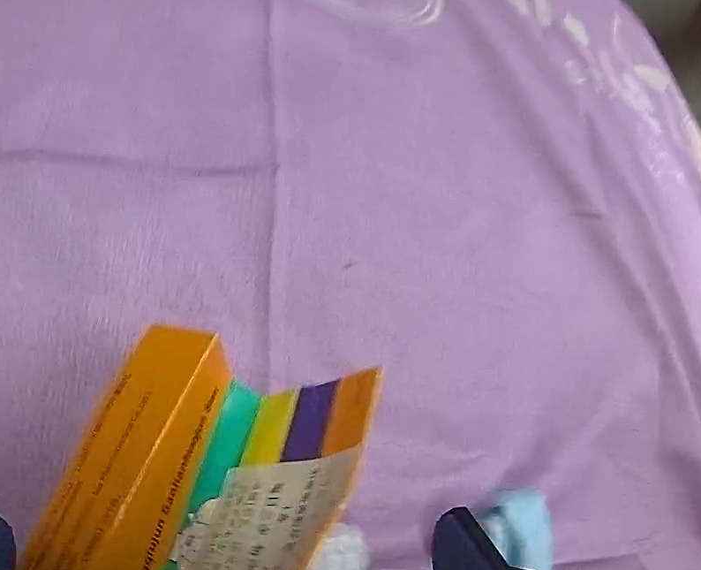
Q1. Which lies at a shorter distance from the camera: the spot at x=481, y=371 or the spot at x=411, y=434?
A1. the spot at x=411, y=434

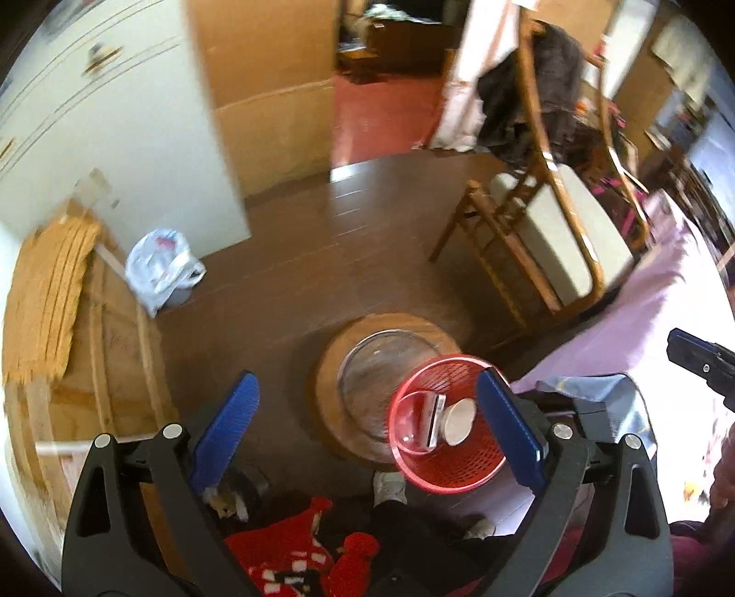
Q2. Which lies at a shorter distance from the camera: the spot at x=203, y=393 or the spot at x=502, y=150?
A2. the spot at x=502, y=150

